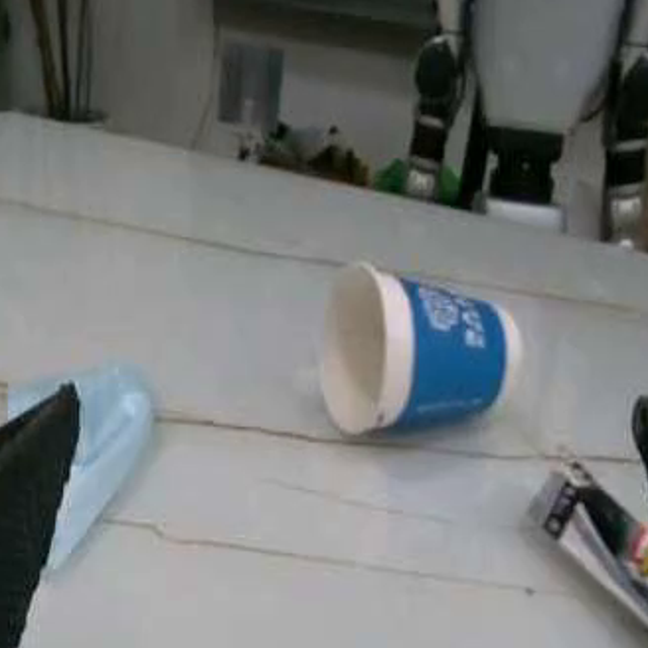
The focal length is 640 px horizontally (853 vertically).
**longest dimension the cup at (417, 354)
Answer in centimetres. Number only.**
12.9

